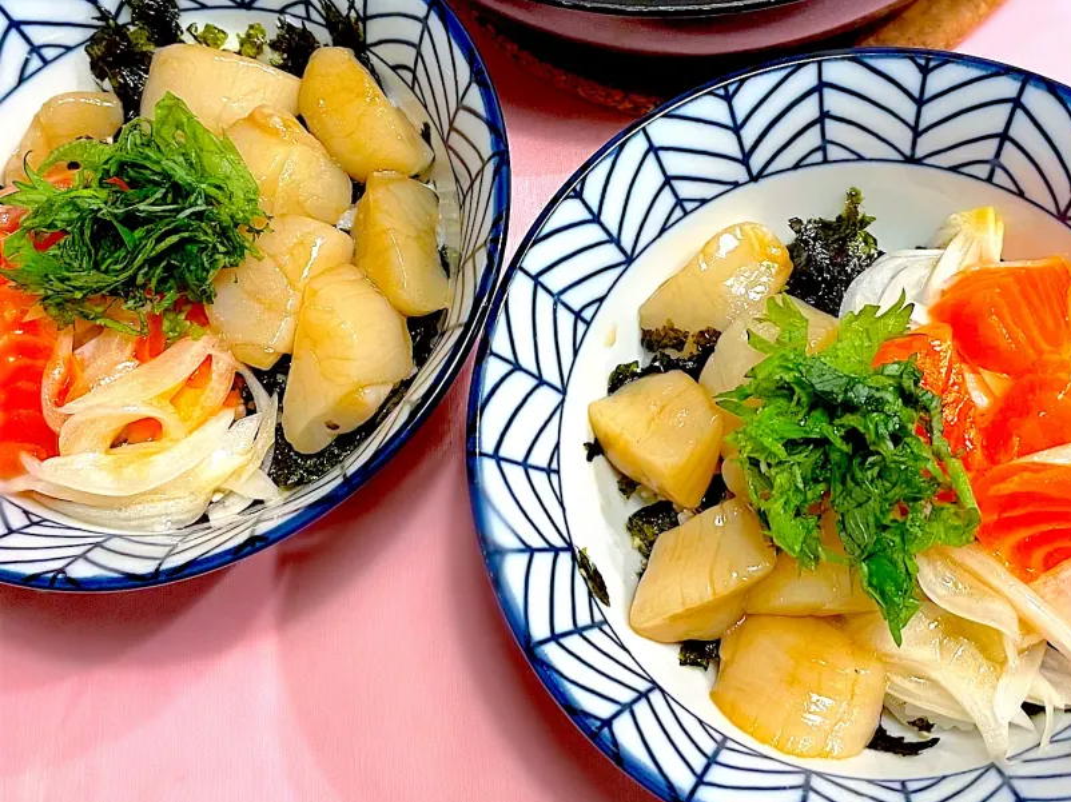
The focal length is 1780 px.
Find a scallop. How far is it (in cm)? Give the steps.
Pixel: (342, 358)
Edges: (314, 453), (366, 275)
Size in the image = √((366 - 314)² + (453 - 275)²) = 185 px
Real size ≈ 4.6 cm
Depth = focal length × real size / size in the image = 1780 × 4.6 / 185 = 44.3 cm
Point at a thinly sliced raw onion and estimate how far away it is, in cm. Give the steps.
Pixel: (124, 466)
Edges: (10, 490), (231, 426)
Size in the image = √((231 - 10)² + (490 - 426)²) = 230 px
Real size ≈ 5.6 cm
Depth = focal length × real size / size in the image = 1780 × 5.6 / 230 = 43.3 cm
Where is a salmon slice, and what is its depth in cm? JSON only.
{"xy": [1051, 510], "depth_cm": 40.0}
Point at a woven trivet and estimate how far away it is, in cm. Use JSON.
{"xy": [895, 28], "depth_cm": 50.8}
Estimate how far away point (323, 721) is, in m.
0.455
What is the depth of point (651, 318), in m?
0.447
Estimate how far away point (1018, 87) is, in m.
0.428
